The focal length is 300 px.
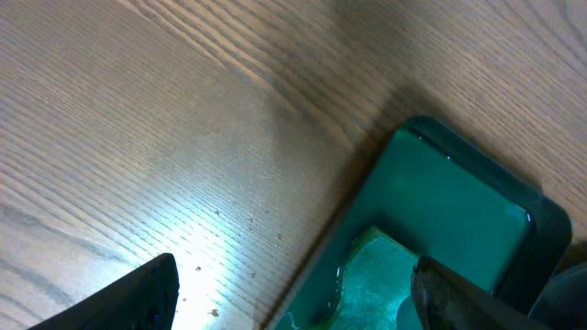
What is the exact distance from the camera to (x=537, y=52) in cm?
29.5

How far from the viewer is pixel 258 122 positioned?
0.871 feet

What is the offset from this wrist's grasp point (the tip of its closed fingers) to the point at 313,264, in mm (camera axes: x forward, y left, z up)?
(177, -17, -57)

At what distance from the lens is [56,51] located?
0.803ft

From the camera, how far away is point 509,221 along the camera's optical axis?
29.2cm

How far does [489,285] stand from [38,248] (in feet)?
1.351

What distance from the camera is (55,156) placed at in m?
0.246

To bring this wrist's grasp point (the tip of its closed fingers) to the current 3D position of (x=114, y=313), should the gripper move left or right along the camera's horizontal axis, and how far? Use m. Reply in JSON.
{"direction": "left", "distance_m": 0.038}

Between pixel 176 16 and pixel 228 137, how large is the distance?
0.375ft

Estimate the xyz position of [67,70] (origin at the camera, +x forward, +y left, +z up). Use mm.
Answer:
(246, 191, 80)

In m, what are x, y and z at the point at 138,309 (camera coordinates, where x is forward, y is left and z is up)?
(0.074, 0.039, -0.036)

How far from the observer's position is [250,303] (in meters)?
0.267

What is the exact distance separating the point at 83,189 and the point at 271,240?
167 mm

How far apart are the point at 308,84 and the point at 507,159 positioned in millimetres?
212

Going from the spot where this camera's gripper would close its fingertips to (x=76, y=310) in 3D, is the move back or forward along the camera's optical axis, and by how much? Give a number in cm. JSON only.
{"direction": "back", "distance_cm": 3.5}

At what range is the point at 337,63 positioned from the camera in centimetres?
27.3

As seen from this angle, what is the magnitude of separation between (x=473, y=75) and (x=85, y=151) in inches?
14.22

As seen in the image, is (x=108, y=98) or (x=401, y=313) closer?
(x=108, y=98)

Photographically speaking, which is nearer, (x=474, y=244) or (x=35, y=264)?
(x=35, y=264)

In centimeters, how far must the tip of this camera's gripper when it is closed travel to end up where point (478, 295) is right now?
5.1

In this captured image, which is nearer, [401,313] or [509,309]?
[509,309]

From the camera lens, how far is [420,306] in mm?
90

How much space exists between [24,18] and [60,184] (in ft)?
0.454

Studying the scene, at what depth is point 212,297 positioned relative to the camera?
26.4 cm

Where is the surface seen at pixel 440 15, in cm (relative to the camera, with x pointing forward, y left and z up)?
(28.3, -13.9, 14.4)
